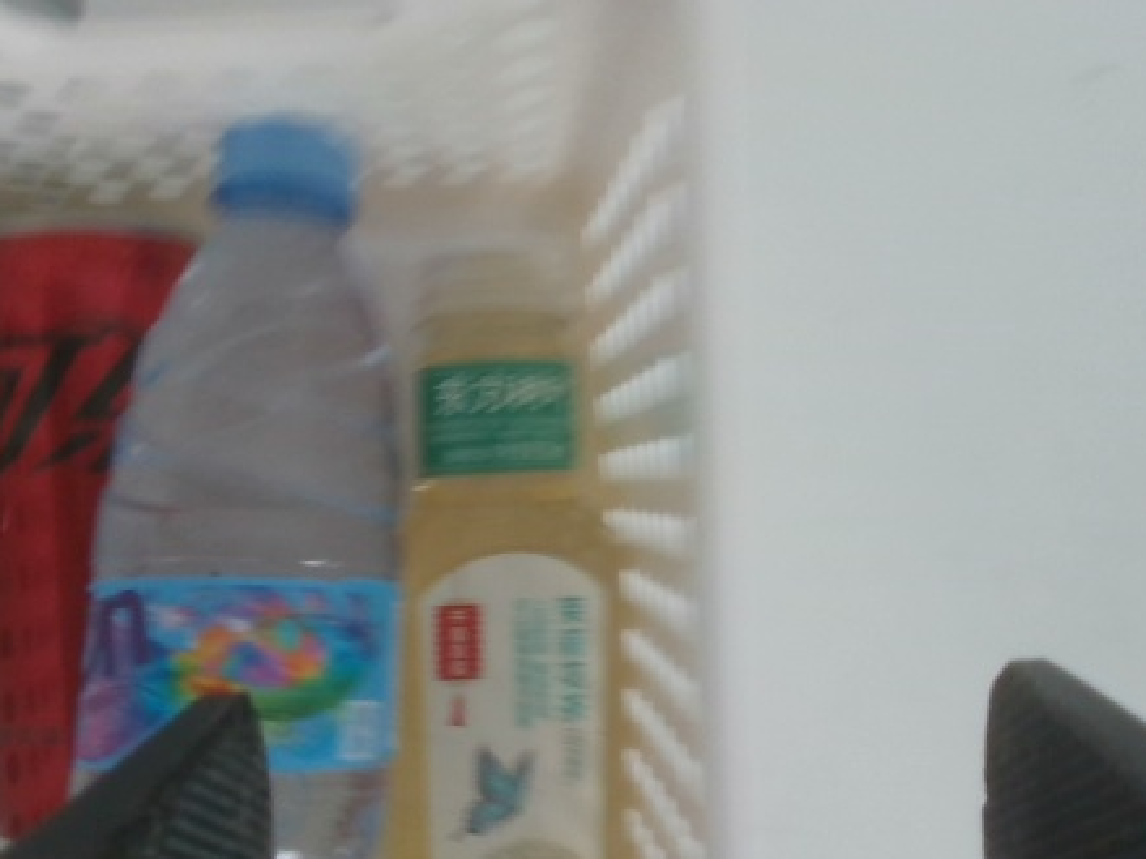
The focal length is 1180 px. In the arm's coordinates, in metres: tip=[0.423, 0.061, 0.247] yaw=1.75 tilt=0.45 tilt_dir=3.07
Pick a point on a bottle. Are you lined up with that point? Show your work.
Bottle: at (246, 513)
Spot straight below the gripper: (545, 653)
Offset right in the picture ≈ -0.058 m
Offset up in the picture ≈ 0.031 m
Picture right, in the arm's axes = (cos(yaw), sin(yaw)) = (cos(1.75), sin(1.75)) = (-0.178, 0.984)
Picture up, in the arm's axes = (-sin(yaw), cos(yaw)) = (-0.984, -0.178)
Move = offset right × picture right + offset up × picture up = -0.058 × (-0.178, 0.984) + 0.031 × (-0.984, -0.178) = (-0.020, -0.063) m
New position = tip + move = (0.423, 0.061) + (-0.020, -0.063) = (0.403, -0.002) m
Length of the move = √((-0.020)² + (-0.063)²) = 0.066 m
Lined up (within 0.02 m)? 0.066 ≥ 0.02, so no
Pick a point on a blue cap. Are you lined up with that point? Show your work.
Blue cap: at (288, 173)
Spot straight below the gripper: (545, 653)
Offset right in the picture ≈ -0.053 m
Offset up in the picture ≈ 0.103 m
Picture right, in the arm's axes = (cos(yaw), sin(yaw)) = (cos(1.75), sin(1.75)) = (-0.178, 0.984)
Picture up, in the arm's axes = (-sin(yaw), cos(yaw)) = (-0.984, -0.178)
Move = offset right × picture right + offset up × picture up = -0.053 × (-0.178, 0.984) + 0.103 × (-0.984, -0.178) = (-0.092, -0.070) m
New position = tip + move = (0.423, 0.061) + (-0.092, -0.070) = (0.331, -0.009) m
Length of the move = √((-0.092)² + (-0.070)²) = 0.116 m
Lined up (within 0.02 m)? 0.116 ≥ 0.02, so no
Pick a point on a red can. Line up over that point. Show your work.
Red can: at (61, 285)
Spot straight below the gripper: (545, 653)
Offset right in the picture ≈ -0.107 m
Offset up in the picture ≈ 0.086 m
Picture right, in the arm's axes = (cos(yaw), sin(yaw)) = (cos(1.75), sin(1.75)) = (-0.178, 0.984)
Picture up, in the arm's axes = (-sin(yaw), cos(yaw)) = (-0.984, -0.178)
Move = offset right × picture right + offset up × picture up = -0.107 × (-0.178, 0.984) + 0.086 × (-0.984, -0.178) = (-0.066, -0.121) m
New position = tip + move = (0.423, 0.061) + (-0.066, -0.121) = (0.357, -0.060) m
Length of the move = √((-0.066)² + (-0.121)²) = 0.138 m
Lined up already (within 0.02 m)? 0.138 ≥ 0.02, so no
